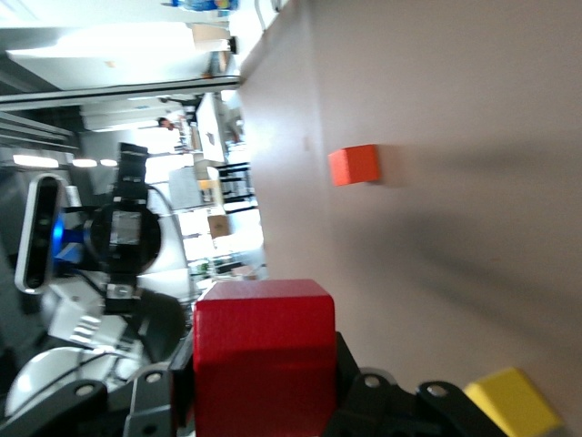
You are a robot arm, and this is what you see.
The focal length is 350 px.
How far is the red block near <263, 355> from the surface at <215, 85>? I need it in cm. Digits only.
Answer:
122.9
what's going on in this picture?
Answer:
a robot gripper's camera looks over a plain tabletop with a few colorful blocks, with another camera and a cluttered room off to the left.
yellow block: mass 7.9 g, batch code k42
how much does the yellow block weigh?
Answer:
7.9 g
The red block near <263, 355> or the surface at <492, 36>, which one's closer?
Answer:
red block near <263, 355>
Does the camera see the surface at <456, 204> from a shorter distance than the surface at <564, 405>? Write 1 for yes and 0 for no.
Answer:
0
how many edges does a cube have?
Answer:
a cube has 12 edges.
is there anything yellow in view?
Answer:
yes, there's a yellow block near the bottom right corner.
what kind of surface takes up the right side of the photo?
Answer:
it's a smooth, plain brownish-grey tabletop.
